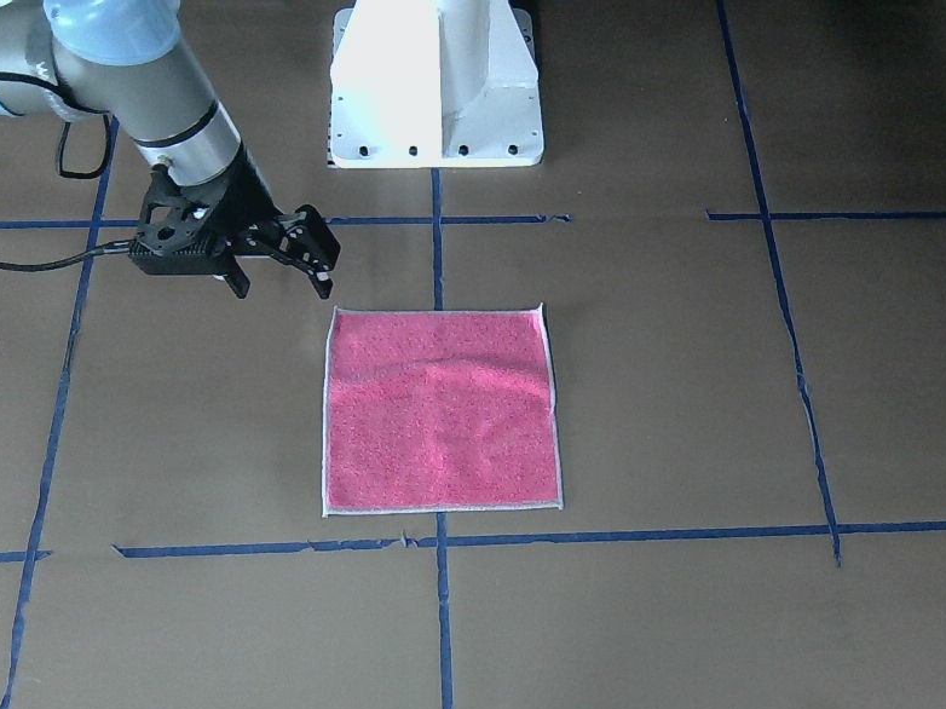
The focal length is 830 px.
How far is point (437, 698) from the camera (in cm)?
77.2
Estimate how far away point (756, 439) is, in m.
0.894
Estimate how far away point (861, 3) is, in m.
1.185
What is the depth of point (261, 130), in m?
1.041
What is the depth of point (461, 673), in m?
0.781
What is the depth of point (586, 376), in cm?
91.7
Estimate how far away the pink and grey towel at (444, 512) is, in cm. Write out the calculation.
Real span ≈ 24.3 cm
Edge pixels: (324, 517), (564, 507)
Span in pixels = √((564 - 324)² + (517 - 507)²) = 240 px
Depth = focal length · real span / span in pixels = 830 · 24.3 / 240 = 84.0 cm
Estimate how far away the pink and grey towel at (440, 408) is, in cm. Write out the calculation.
Real span ≈ 24.6 cm
Edge pixels: (325, 412), (555, 403)
Span in pixels = √((555 - 325)² + (412 - 403)²) = 230 px
Depth = focal length · real span / span in pixels = 830 · 24.6 / 230 = 88.8 cm
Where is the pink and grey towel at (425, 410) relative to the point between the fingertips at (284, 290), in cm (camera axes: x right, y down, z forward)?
13.7, 11.9, 4.6
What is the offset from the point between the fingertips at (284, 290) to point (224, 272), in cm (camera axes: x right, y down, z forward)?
-5.0, -1.2, -3.2
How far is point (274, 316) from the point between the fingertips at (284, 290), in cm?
9.9
